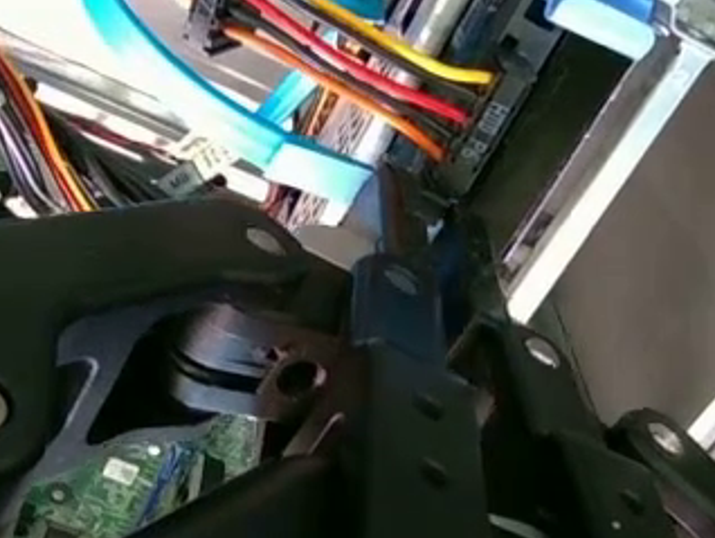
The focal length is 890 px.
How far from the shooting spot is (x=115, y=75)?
0.302 m

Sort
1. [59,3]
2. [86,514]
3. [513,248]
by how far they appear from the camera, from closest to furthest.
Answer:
[513,248]
[59,3]
[86,514]

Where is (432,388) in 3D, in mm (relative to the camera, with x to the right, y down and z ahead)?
(8, 13, 96)

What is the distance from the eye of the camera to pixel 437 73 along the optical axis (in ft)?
0.466

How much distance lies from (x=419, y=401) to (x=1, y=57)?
18.8cm

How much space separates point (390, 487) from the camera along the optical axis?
0.078 metres

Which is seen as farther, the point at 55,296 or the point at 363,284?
the point at 363,284

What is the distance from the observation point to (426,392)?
0.310 feet

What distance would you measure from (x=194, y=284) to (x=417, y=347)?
0.087 feet

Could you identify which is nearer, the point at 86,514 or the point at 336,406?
the point at 336,406

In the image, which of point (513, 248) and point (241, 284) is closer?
point (241, 284)

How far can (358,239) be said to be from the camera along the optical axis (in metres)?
0.133

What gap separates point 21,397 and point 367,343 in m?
0.040

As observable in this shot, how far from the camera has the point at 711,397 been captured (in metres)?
0.166

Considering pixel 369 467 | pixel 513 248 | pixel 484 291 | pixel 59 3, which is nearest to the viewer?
pixel 369 467

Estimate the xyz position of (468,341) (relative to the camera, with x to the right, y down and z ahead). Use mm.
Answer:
(15, 10, 124)

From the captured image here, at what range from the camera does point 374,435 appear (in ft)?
0.276

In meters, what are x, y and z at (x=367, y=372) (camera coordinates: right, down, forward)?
(0.001, 0.011, 0.094)

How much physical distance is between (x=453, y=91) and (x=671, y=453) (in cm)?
6.5

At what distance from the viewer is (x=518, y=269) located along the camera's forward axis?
0.552 ft

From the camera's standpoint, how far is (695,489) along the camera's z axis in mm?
107

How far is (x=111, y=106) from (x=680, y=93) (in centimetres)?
21.1

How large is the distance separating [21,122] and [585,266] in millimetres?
175
